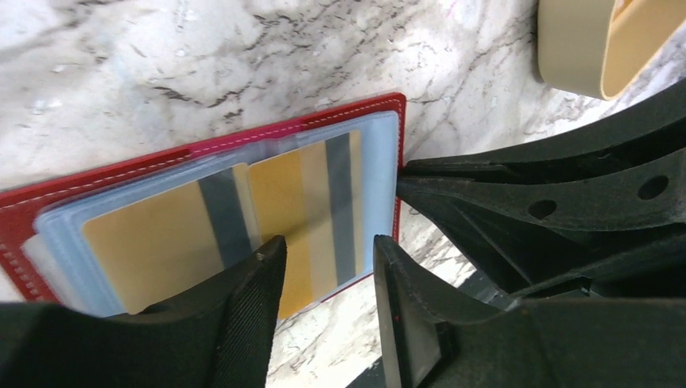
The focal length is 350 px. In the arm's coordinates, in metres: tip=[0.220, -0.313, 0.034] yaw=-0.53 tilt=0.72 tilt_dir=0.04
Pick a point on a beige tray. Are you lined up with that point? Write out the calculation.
Beige tray: at (603, 36)
Where the gripper would land if lowered straight down: (310, 226)
Error right in the image ≈ 0.161 m
Error up in the image ≈ 0.075 m
Image right, in the arm's axes = (cos(yaw), sin(yaw)) = (cos(-0.53), sin(-0.53)) = (0.863, -0.506)
Image up, in the arm's axes = (-sin(yaw), cos(yaw)) = (0.506, 0.863)
Move = error right · image right + error up · image up = 0.161 · (0.863, -0.506) + 0.075 · (0.506, 0.863) = (0.177, -0.017) m
Goal = tip + move = (0.220, -0.313) + (0.177, -0.017) = (0.397, -0.330) m
Distance to move = √(0.177² + (-0.017)²) = 0.178 m
Lined up (within 0.02 m)? 0.178 ≥ 0.02, so no
